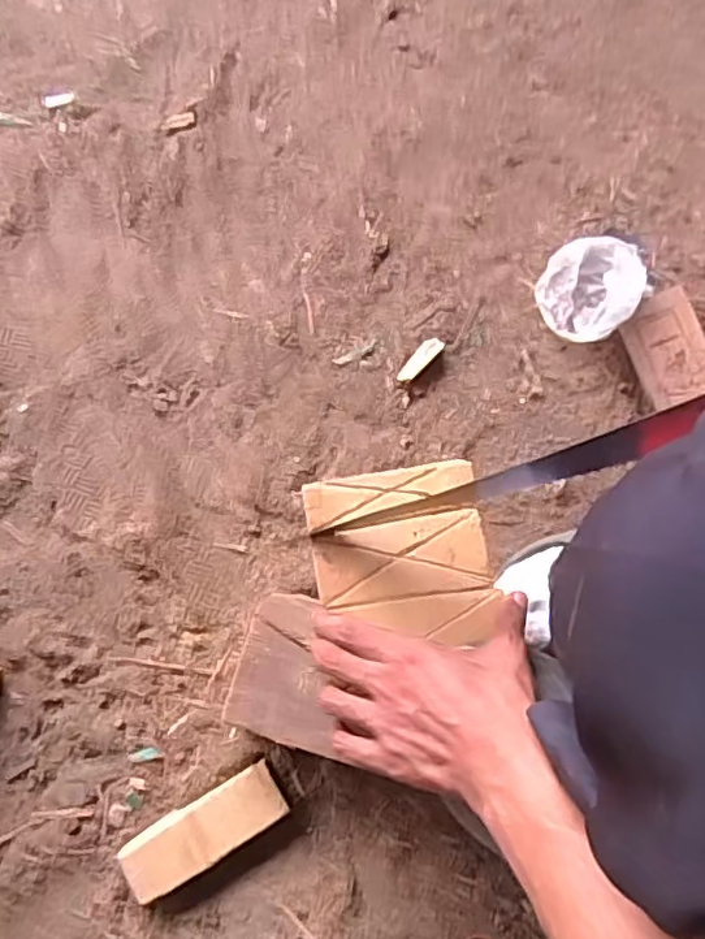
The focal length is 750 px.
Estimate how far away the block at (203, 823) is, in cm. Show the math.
Edges: (124, 880), (279, 787)
Actual size ≈ 14.1 cm
Apparent size = sqrt((279 - 124)^2 + (880 - 787)^2) = 181 px
Distance = focal length * actual size / apparent size = 750 * 14.1 / 181 = 58.4 cm
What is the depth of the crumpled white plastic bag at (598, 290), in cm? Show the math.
Edges: (534, 289), (649, 289)
Actual size ≈ 10.6 cm
Apparent size = 649 - 534 = 115 px
Distance = focal length * actual size / apparent size = 750 * 10.6 / 115 = 69.1 cm
